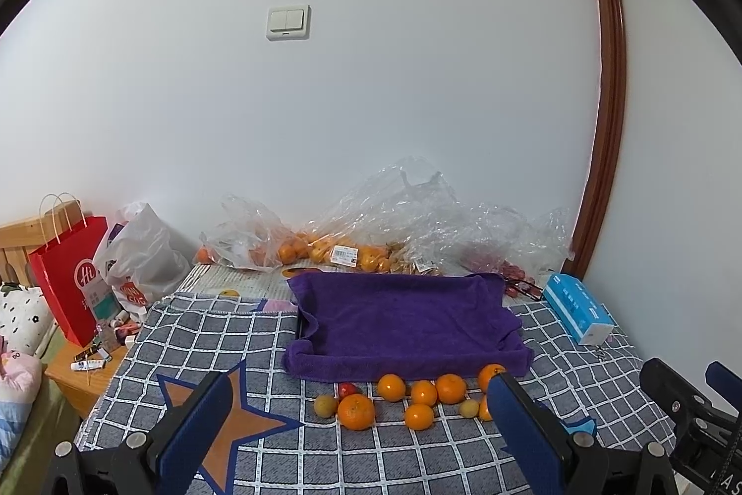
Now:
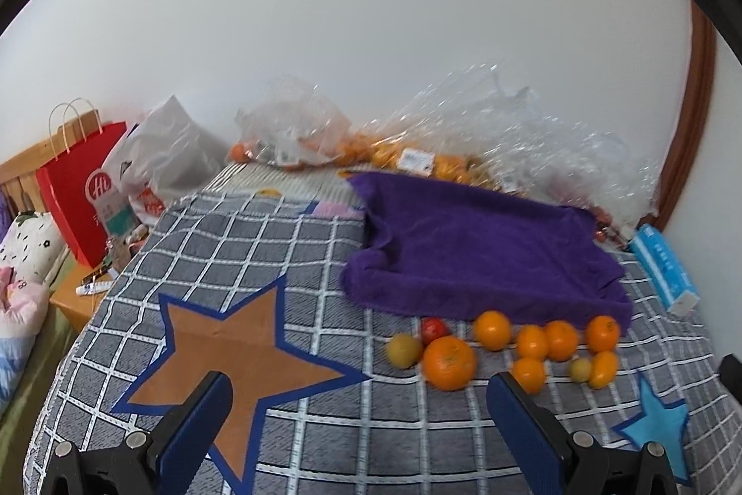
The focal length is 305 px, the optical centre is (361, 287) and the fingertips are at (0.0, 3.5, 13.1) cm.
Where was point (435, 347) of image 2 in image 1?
[345, 403]
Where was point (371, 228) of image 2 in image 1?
[304, 322]
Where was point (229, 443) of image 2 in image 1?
[214, 467]
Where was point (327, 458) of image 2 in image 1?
[278, 474]
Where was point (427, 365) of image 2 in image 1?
[340, 414]
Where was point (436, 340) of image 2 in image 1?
[346, 398]
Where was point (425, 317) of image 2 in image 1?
[341, 383]
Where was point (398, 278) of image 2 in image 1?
[321, 358]
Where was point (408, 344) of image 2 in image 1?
[328, 402]
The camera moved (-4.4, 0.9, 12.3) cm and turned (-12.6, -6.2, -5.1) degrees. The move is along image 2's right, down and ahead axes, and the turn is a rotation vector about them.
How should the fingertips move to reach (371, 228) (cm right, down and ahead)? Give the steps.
In image 1: (304, 322)
Lens distortion: small
Corrected for the turn = (304, 322) rotated by (12.6, 6.2, 5.1) degrees = (338, 251)
Shift in x = 338 - 371 = -33 px
Pixels from centre = 338 - 361 = -23 px
Depth = (focal length · move right - pixels from centre · move ahead) / shift = (305 · (-4.4) - (-23) · 12.3) / (-33) = (-1342 - (-282.9)) / (-33) = -1059.1 / (-33) = 32.1 cm
Right of the camera = (x - centre x) · depth / focal length = (371 - 361) · 32.1 / 305 = 1.1 cm
Down from the camera = (y - centre y) · depth / focal length = (228 - 287) · 32.1 / 305 = -6.2 cm
From the fingertips = (right, down, depth) - fingertips = (1.1, -6.2, 32.1) - (0.0, 3.5, 13.1) = (1.1, -9.7, 19.0) cm
Between the fingers? no
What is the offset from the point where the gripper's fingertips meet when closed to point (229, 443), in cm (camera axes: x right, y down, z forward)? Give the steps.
In image 1: (214, 467)
Lens distortion: too large to triangulate
Depth by eye ≈ 17.0 cm
Right of the camera ≈ -8.8 cm
Down from the camera ≈ 10.3 cm
From the fingertips = (right, down, depth) - fingertips = (-8.8, 10.3, 17.0) - (0.0, 3.5, 13.1) = (-8.8, 6.8, 3.9) cm
Between the fingers? no
